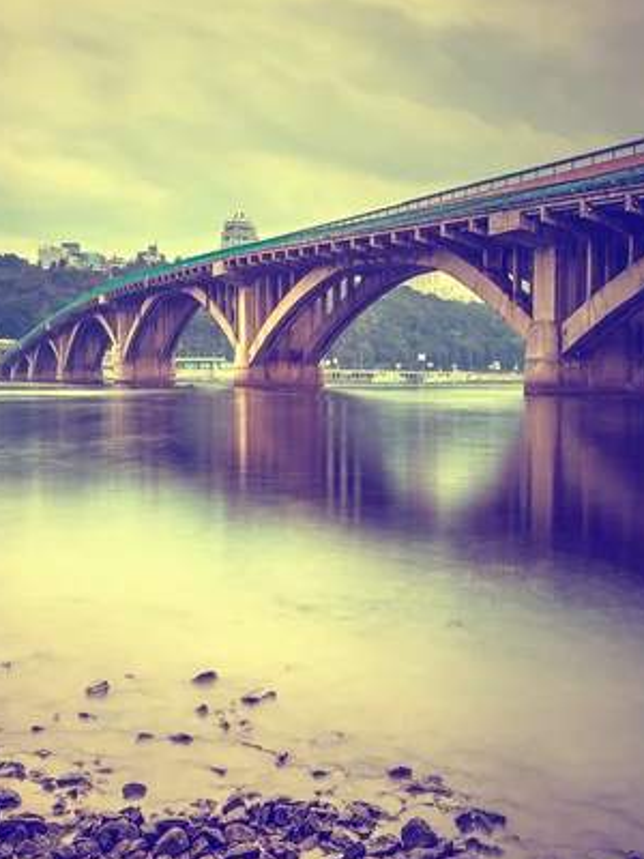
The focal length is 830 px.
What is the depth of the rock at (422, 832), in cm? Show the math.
Endpoints: (400, 835), (437, 835)
Physical span ≈ 19.9 cm
Span in the image = 437 - 400 = 37 px
Distance = focal length × physical span / span in the image = 830 × 19.9 / 37 = 446.4 cm
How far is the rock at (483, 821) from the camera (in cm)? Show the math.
Endpoints: (454, 819), (507, 819)
Physical span ≈ 29.2 cm
Span in the image = 507 - 454 = 53 px
Distance = focal length × physical span / span in the image = 830 × 29.2 / 53 = 457.3 cm
